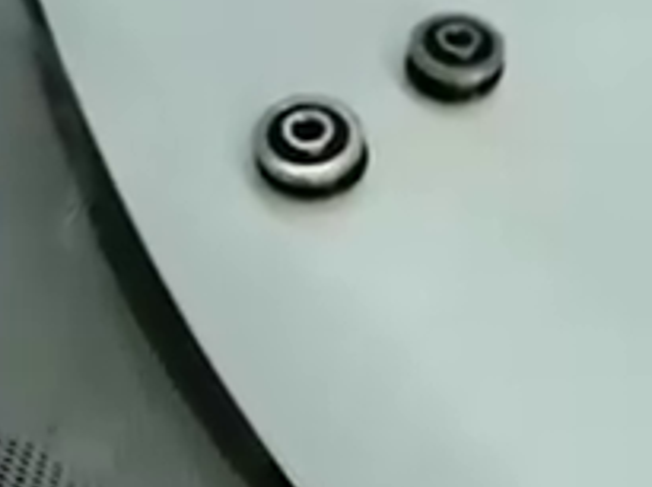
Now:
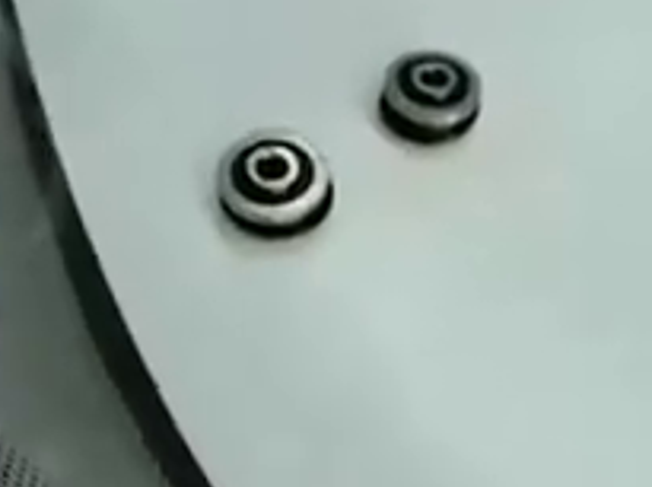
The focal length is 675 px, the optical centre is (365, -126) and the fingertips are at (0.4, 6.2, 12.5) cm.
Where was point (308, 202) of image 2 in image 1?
[343, 163]
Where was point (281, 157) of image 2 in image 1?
[316, 120]
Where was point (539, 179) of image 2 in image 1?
[558, 139]
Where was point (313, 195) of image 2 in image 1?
[348, 156]
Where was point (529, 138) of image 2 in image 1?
[549, 98]
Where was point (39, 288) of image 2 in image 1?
[72, 271]
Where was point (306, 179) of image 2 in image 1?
[341, 141]
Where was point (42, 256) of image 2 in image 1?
[75, 240]
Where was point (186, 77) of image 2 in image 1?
[213, 51]
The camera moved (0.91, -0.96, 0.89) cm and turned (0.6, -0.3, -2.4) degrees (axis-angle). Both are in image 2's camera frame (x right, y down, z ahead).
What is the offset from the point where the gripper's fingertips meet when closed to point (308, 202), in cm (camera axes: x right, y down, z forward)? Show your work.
Match in image 1: (343, 163)
Lens distortion: too large to triangulate
Depth by eye ≈ 22.2 cm
Right of the camera ≈ -2.1 cm
Down from the camera ≈ 11.8 cm
Offset = (right, down, depth) − fingertips = (-2.1, 11.8, 22.2) − (0.4, 6.2, 12.5) = (-2.5, 5.6, 9.7) cm
If I closed now, would that point be between the fingertips? no
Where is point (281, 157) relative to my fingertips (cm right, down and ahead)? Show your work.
Match in image 1: (316, 120)
Lens distortion: too large to triangulate
Depth by eye ≈ 23.5 cm
Right of the camera ≈ -3.1 cm
Down from the camera ≈ 10.5 cm
Offset = (right, down, depth) − fingertips = (-3.1, 10.5, 23.5) − (0.4, 6.2, 12.5) = (-3.5, 4.3, 11.0) cm
If I closed now, would that point be between the fingertips? no
